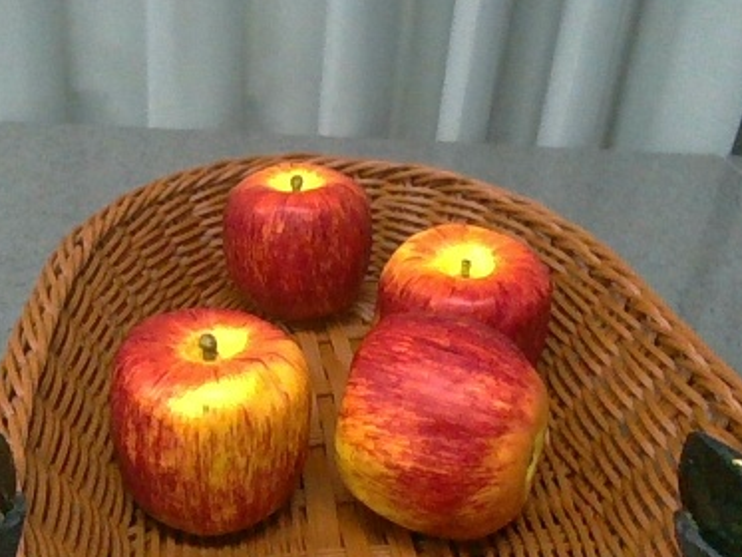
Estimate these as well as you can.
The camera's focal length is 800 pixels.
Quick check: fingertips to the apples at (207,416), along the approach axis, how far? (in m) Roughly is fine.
0.11 m
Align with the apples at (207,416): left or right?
left
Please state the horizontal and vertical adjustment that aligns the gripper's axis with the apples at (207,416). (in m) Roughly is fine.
0.02 m left / 0.08 m down
